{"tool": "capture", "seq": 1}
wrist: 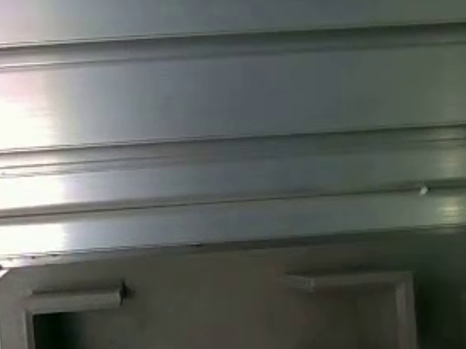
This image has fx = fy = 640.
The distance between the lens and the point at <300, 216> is 0.25m.
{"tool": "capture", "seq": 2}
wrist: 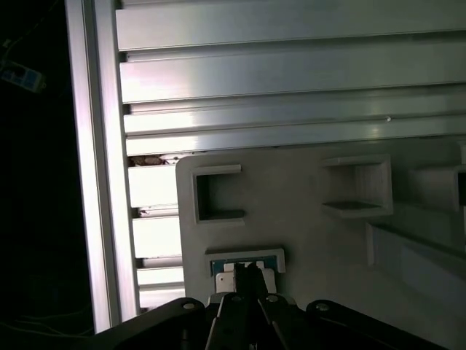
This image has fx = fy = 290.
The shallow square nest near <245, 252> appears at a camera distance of 0.21m.
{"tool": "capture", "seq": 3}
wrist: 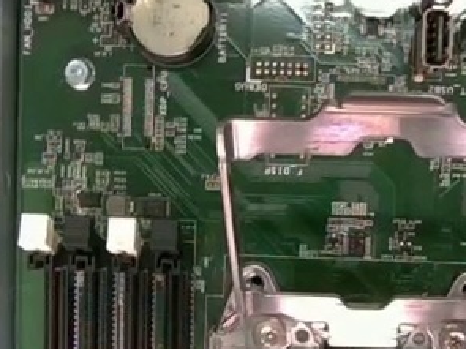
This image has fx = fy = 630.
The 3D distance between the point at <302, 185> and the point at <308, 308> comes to 0.03m.
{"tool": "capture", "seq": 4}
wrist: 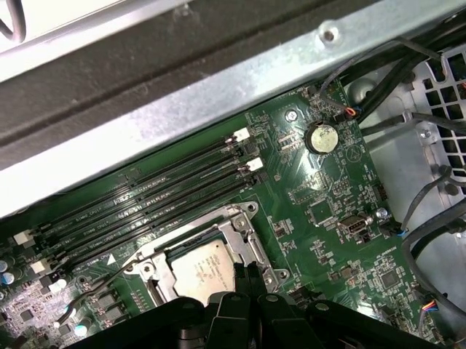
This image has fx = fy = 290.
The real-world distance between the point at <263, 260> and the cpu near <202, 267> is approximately 0.04m.
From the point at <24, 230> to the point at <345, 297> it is 0.24m.
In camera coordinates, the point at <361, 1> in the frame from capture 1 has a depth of 0.26m.
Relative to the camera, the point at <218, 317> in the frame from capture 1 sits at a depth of 0.24m.
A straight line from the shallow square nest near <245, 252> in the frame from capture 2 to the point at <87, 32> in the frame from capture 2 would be 0.20m long.
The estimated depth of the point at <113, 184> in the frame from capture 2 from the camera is 0.22m.
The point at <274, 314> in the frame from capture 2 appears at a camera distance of 0.10m.
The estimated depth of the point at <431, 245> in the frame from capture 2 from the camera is 0.16m.
